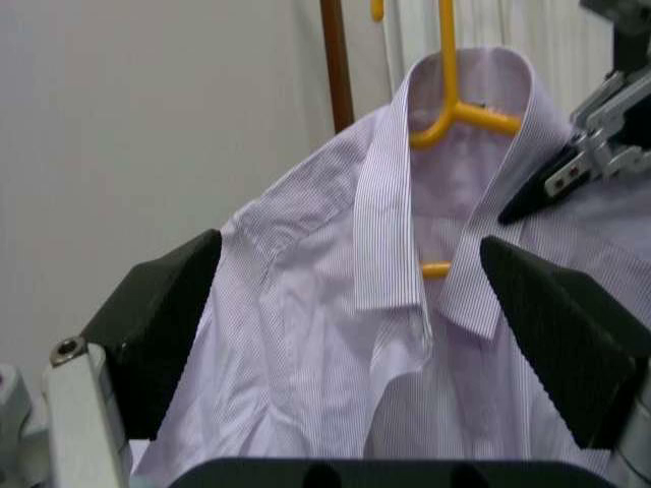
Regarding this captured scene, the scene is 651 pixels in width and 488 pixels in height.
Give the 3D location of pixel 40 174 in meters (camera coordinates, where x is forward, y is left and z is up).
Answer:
(0.487, 0.422, 0.079)

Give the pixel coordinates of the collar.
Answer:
[407,203]

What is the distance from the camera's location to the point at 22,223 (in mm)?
473

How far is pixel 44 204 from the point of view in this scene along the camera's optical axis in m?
0.489

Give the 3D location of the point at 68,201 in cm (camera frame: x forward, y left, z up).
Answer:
(50.9, 39.6, 5.1)

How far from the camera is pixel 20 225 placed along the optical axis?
471 millimetres

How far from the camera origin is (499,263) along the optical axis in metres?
0.116

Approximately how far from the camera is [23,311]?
1.547 feet

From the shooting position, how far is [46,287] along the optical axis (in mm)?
489

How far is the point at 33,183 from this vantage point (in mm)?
481

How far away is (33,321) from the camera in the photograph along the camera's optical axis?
478mm
